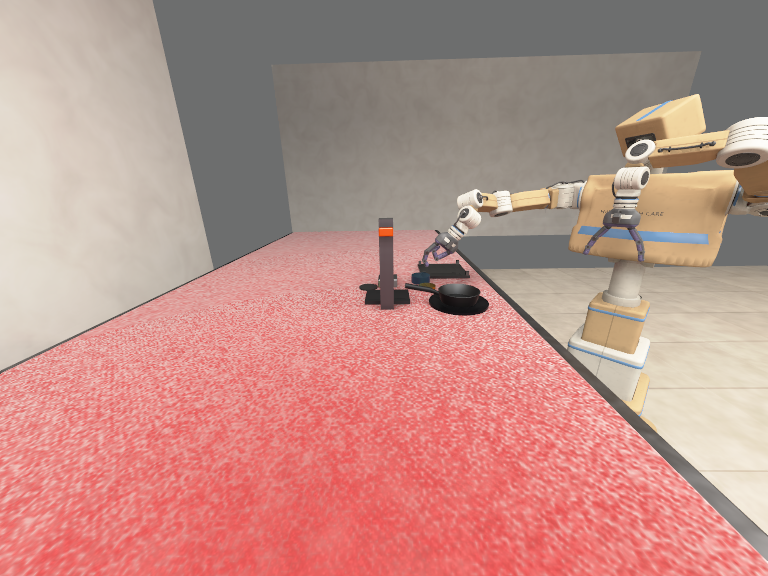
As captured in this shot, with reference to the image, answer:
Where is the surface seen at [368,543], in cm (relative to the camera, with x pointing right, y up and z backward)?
(-2.0, -33.7, -37.7)

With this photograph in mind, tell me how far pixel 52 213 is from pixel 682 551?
3105mm

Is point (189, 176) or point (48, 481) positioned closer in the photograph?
point (48, 481)

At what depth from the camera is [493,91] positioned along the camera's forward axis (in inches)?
261.17

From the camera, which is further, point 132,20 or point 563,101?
point 563,101

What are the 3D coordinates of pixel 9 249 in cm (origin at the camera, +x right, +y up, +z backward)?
(-219.7, 22.6, -167.5)

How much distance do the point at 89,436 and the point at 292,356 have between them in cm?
41.0

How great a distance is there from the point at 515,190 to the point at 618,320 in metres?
7.173

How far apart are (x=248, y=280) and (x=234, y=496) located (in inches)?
46.85

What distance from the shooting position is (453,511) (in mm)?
412

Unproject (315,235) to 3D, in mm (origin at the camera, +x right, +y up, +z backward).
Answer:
(-675, 517, -2812)

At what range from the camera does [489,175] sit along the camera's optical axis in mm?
7242

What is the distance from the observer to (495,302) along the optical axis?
1135 mm

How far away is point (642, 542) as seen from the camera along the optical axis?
37.2 centimetres

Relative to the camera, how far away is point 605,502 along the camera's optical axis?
41.9cm

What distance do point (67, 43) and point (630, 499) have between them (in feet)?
11.894

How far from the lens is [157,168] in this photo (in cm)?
274.9

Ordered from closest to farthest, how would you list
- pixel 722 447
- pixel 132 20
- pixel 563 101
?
pixel 722 447
pixel 132 20
pixel 563 101

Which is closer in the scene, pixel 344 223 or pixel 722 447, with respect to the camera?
pixel 722 447

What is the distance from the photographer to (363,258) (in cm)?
187.3

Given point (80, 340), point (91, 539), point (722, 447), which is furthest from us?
point (722, 447)

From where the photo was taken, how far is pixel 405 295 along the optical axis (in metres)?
1.179

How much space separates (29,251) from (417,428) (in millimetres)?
2613
